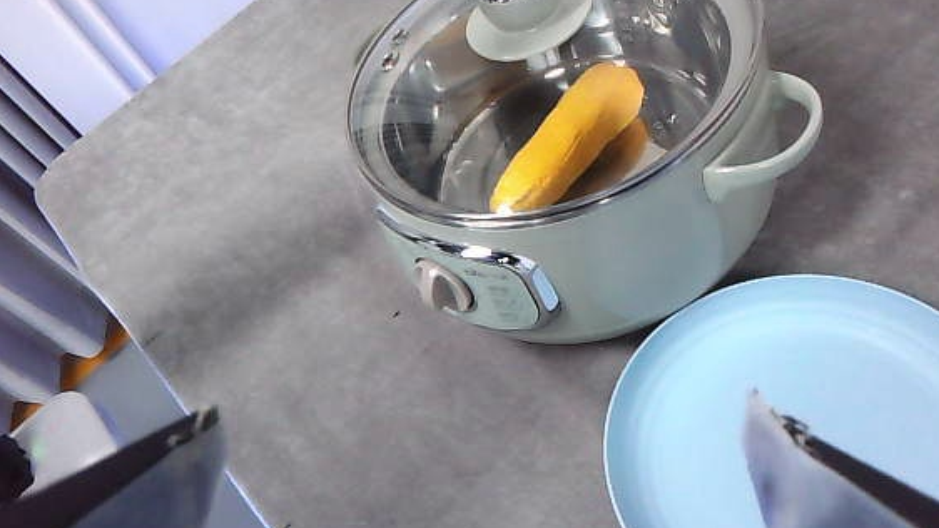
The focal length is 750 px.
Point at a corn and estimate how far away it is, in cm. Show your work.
Location: (570, 134)
Endpoints: (543, 121), (589, 166)
Span in pixels = sqrt((589 - 543)^2 + (166 - 121)^2) = 64 px
True span ≈ 4.1 cm
Depth = focal length * true span / span in pixels = 750 * 4.1 / 64 = 48.0 cm
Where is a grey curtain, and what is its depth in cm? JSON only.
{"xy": [12, 134], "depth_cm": 140.2}
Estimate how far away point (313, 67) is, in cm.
74.2
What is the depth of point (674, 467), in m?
0.406
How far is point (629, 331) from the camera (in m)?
0.440
